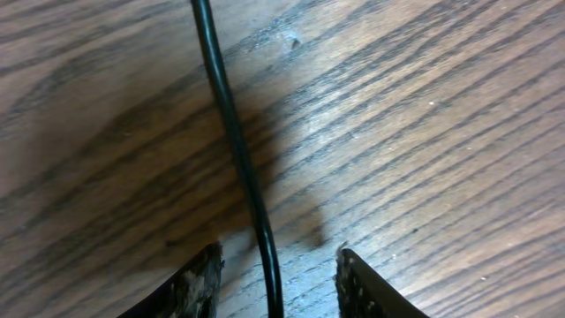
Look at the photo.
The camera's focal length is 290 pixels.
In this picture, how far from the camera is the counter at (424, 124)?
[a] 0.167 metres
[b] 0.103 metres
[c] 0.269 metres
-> [b]
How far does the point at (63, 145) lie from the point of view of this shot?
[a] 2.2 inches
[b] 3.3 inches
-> [b]
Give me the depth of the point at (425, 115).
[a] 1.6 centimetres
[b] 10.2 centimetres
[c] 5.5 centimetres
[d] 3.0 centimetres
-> [b]
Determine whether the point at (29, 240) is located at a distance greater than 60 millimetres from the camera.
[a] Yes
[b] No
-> [a]
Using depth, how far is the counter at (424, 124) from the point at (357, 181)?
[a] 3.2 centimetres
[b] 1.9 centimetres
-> [a]
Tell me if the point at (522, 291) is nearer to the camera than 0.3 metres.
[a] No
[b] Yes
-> [b]
